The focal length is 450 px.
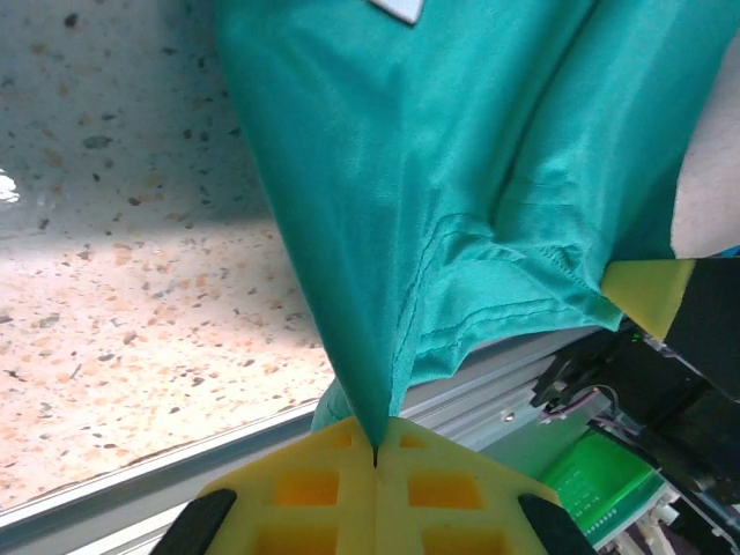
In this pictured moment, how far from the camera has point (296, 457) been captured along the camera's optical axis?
0.237 ft

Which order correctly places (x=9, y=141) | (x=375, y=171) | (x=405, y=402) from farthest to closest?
(x=405, y=402)
(x=375, y=171)
(x=9, y=141)

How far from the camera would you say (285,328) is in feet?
0.476

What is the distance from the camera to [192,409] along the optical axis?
145 millimetres

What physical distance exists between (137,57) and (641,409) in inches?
16.91

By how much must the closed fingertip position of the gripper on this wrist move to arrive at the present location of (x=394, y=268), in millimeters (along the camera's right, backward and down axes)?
(6, -37, -37)

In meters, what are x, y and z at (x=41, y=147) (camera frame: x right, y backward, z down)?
(-0.057, -0.077, -0.022)

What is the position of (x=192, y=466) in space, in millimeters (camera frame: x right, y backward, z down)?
(-65, -163, 69)

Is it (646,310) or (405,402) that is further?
(405,402)

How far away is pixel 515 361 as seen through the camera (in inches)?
11.82

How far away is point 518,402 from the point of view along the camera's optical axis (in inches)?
14.86

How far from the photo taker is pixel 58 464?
0.413 feet

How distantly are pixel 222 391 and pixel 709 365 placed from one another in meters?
0.180

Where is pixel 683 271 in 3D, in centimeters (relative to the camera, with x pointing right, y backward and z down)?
(12.2, -17.3, -0.2)

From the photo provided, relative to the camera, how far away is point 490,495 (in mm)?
63

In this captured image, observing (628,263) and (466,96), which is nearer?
(466,96)

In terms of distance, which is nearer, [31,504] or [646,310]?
[31,504]

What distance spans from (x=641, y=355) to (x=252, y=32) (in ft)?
1.373

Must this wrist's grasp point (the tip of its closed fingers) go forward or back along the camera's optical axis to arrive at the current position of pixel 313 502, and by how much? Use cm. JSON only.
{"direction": "back", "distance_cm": 2.1}

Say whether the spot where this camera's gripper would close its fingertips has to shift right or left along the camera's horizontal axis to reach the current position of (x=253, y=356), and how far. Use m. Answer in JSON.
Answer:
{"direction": "left", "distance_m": 0.039}

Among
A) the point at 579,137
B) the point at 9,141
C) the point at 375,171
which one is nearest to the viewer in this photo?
the point at 9,141

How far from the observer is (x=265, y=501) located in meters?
0.062

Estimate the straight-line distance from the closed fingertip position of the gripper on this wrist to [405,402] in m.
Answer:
0.154

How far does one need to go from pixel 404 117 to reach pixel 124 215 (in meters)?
0.070

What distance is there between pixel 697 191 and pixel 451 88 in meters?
0.272

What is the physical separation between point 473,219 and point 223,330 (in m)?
0.088

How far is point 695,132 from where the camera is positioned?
23.7 cm
